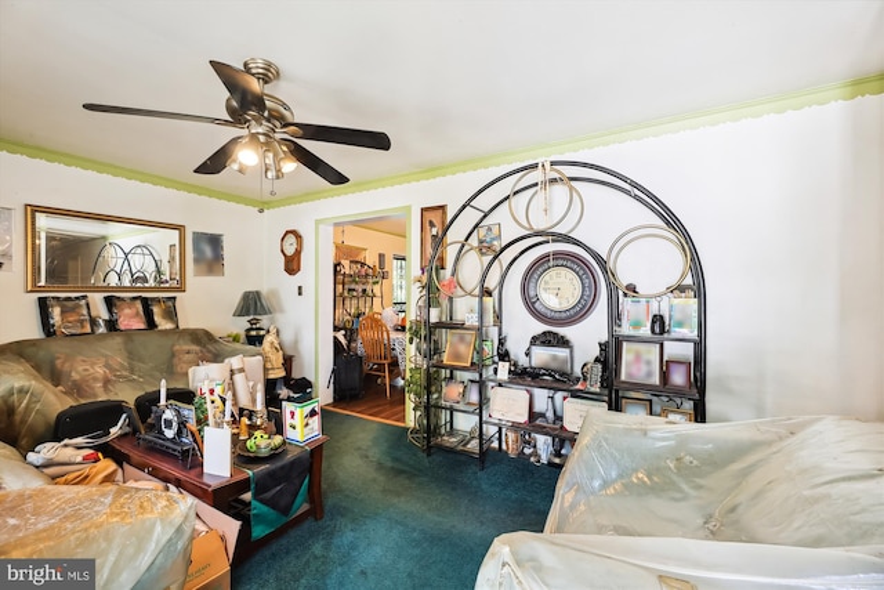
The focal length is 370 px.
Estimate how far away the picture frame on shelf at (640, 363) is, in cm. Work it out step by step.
Edge pixels: (640, 341), (640, 384)
Physical size ≈ 26.6 cm
Size in the image = 384 − 341 = 43 px
Depth = focal length × physical size / size in the image = 370 × 26.6 / 43 = 228.9 cm
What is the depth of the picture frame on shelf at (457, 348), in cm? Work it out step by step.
Edge pixels: (459, 329), (459, 366)
Physical size ≈ 29.6 cm
Size in the image = 366 − 329 = 37 px
Depth = focal length × physical size / size in the image = 370 × 29.6 / 37 = 296.0 cm
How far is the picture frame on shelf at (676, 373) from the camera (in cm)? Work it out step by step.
Edge pixels: (678, 359), (678, 389)
Physical size ≈ 18.1 cm
Size in the image = 389 − 359 = 30 px
Depth = focal length × physical size / size in the image = 370 × 18.1 / 30 = 223.2 cm
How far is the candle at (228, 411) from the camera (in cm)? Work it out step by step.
Edge pixels: (229, 390), (227, 426)
Physical size ≈ 18.5 cm
Size in the image = √((229 − 227)² + (426 − 390)²) = 36 px
Depth = focal length × physical size / size in the image = 370 × 18.5 / 36 = 190.1 cm
